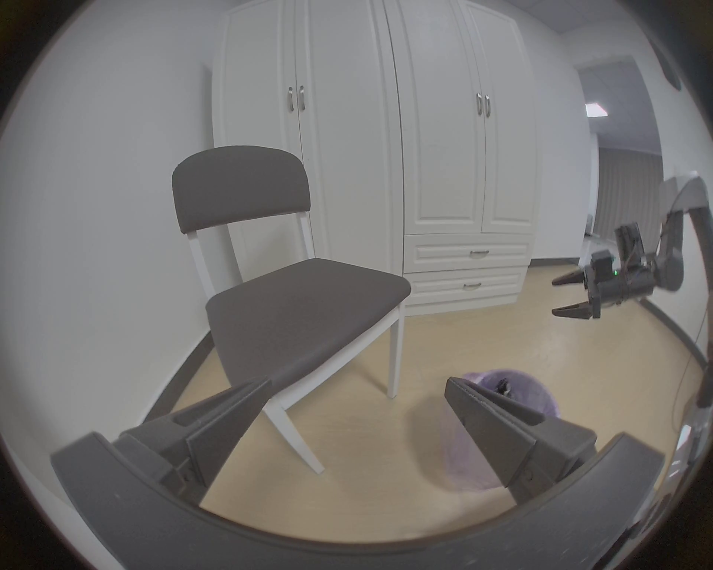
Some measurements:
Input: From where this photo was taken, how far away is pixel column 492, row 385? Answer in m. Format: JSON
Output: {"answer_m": 0.372}
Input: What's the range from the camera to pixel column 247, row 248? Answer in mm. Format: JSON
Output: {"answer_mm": 808}
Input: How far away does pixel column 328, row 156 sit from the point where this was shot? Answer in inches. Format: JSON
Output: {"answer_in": 26.4}
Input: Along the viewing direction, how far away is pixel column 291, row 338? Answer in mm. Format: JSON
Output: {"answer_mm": 270}
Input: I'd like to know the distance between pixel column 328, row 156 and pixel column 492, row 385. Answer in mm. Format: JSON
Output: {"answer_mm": 921}
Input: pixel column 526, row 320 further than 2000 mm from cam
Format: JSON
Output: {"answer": false}
